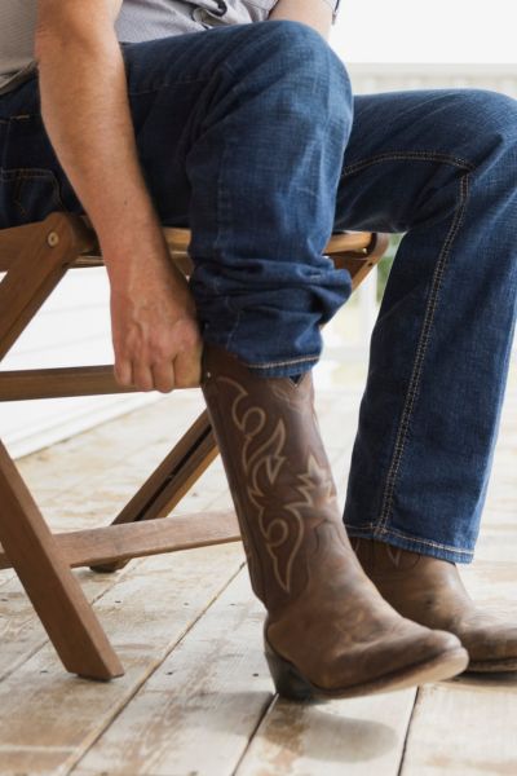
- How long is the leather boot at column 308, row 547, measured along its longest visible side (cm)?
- Looks like 38 cm.
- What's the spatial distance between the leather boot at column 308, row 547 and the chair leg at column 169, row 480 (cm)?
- About 67 cm apart.
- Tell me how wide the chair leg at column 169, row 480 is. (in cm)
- Looks like 5 cm.
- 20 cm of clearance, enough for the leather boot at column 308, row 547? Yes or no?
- Yes
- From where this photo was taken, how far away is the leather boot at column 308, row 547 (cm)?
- I'd say 186 cm.
